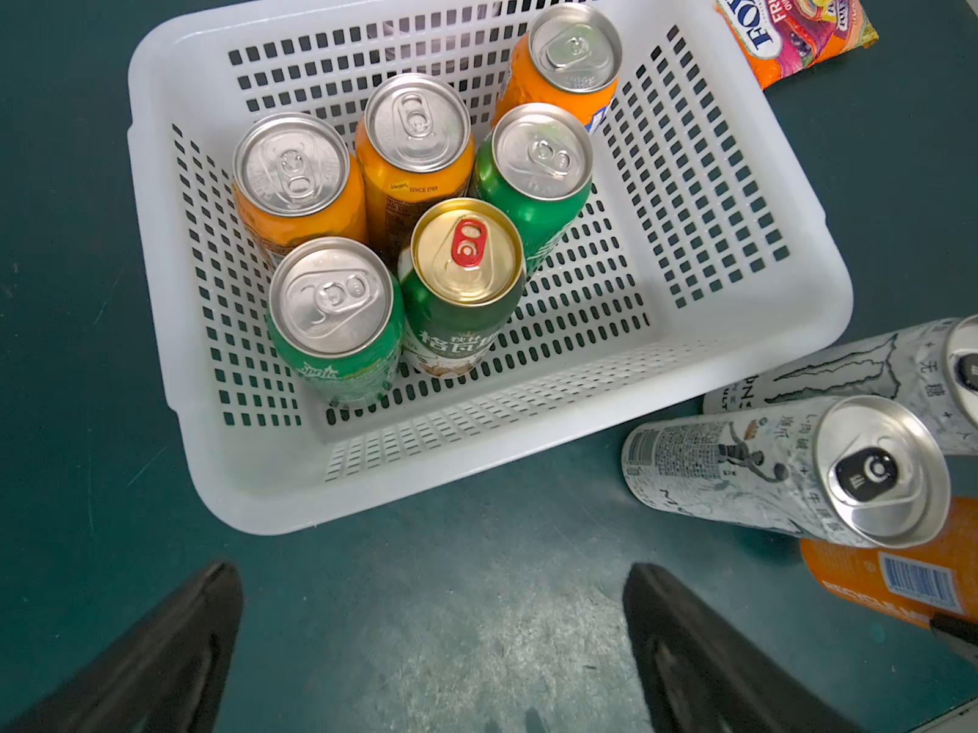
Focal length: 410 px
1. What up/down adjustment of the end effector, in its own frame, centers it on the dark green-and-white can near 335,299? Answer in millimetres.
26 mm up
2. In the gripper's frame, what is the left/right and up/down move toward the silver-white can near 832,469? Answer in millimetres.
155 mm right, 21 mm down
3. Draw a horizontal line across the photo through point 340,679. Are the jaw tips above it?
yes
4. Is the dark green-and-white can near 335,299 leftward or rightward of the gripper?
left
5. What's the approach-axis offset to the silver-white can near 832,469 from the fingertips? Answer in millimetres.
61 mm
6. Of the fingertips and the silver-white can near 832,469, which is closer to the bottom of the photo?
the fingertips
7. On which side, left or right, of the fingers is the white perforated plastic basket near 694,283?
right
